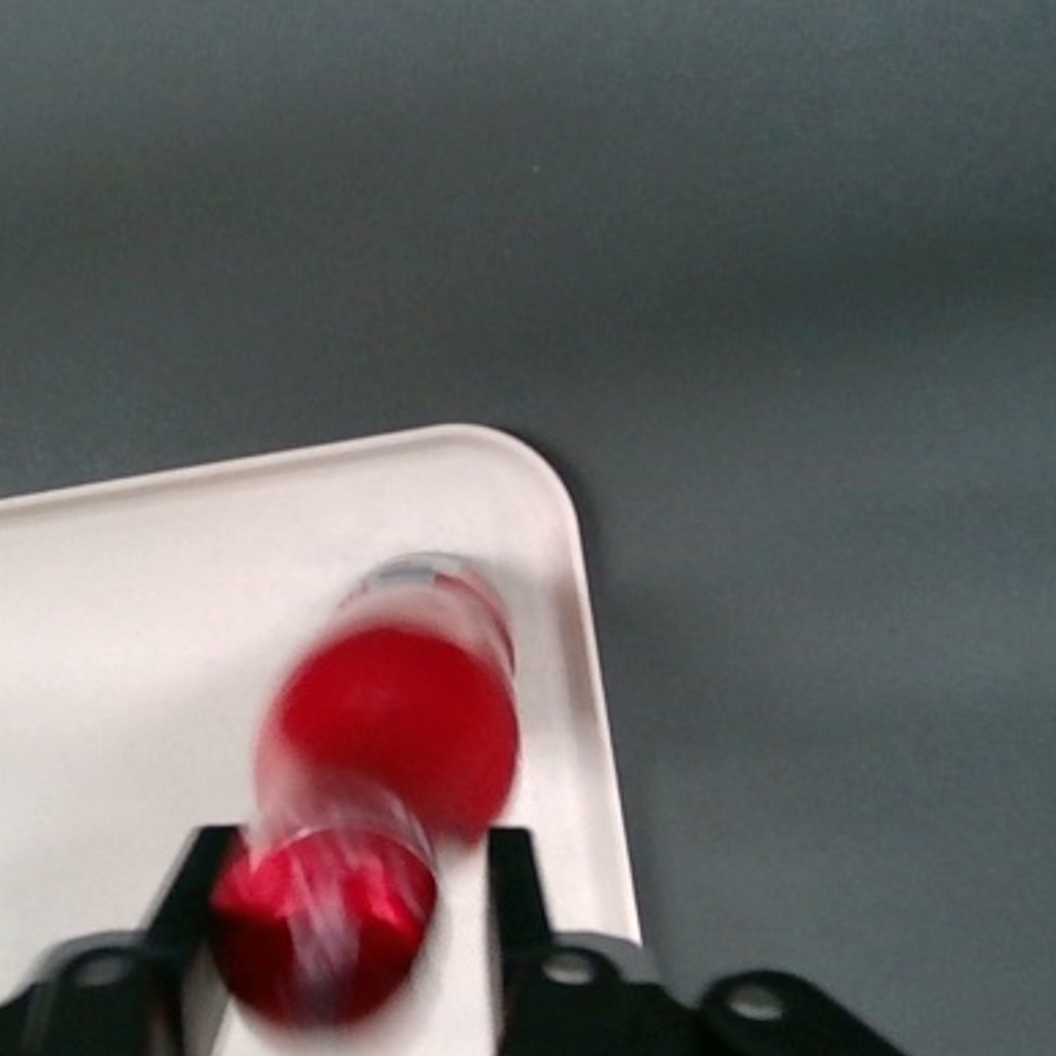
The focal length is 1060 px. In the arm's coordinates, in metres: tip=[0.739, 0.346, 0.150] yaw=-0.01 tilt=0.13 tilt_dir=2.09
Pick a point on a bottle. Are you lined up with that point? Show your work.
Bottle: pixel (387, 742)
Where the gripper would land: (348, 886)
Error right in the image ≈ 0.006 m
Error up in the image ≈ 0.021 m
Image right, in the arm's axes = (cos(yaw), sin(yaw)) = (cos(-0.01), sin(-0.01)) = (1.000, -0.010)
Image up, in the arm's axes = (-sin(yaw), cos(yaw)) = (0.010, 1.000)
Move = error right × image right + error up × image up = 0.006 × (1.000, -0.010) + 0.021 × (0.010, 1.000) = (0.006, 0.021) m
New position = tip + move = (0.739, 0.346) + (0.006, 0.021) = (0.745, 0.367) m
Distance to move = √(0.006² + 0.021²) = 0.022 m
Lined up (within 0.02 m)? 0.022 ≥ 0.02, so no
